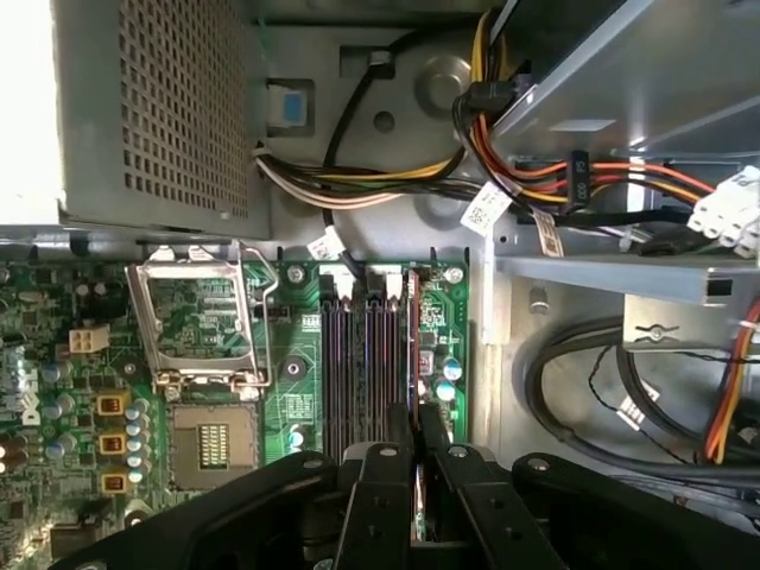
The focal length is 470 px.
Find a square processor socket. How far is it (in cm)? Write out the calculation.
Pixel: (215, 448)
Opposite edges: (172, 447), (257, 447)
Size in the image = 257 − 172 = 85 px
Real size ≈ 3.9 cm
Depth = focal length × real size / size in the image = 470 × 3.9 / 85 = 21.6 cm
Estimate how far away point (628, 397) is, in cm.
23.4
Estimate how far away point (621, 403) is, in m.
0.236
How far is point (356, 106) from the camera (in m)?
0.218
